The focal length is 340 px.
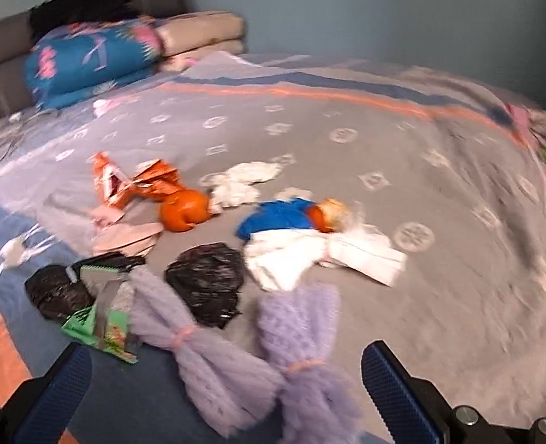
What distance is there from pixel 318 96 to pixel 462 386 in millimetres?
686

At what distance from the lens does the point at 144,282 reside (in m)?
0.239

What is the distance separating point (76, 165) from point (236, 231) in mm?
447

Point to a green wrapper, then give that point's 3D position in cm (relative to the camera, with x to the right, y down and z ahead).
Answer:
(103, 325), at (-12.7, 7.8, 22.3)

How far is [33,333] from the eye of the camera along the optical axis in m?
0.240

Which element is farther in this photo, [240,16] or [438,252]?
[240,16]

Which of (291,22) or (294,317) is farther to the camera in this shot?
(291,22)

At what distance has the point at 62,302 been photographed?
0.245 m

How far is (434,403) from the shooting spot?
7.3 cm

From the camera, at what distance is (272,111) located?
0.688m

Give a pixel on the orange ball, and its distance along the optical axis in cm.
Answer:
(183, 210), 37.0 cm

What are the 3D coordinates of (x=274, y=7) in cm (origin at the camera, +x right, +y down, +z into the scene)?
(5.5, -129.6, 173.1)

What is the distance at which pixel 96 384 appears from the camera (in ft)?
0.667

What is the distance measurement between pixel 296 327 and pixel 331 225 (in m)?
0.144

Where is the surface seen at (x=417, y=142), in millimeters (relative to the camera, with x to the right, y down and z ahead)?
(240, -133, 507)

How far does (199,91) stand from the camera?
2.906ft

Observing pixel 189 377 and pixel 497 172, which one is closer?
pixel 189 377

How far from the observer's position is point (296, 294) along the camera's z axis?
24.6 cm

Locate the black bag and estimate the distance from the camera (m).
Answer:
(207, 281), 0.238 m

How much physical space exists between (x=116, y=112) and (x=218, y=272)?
0.787 meters
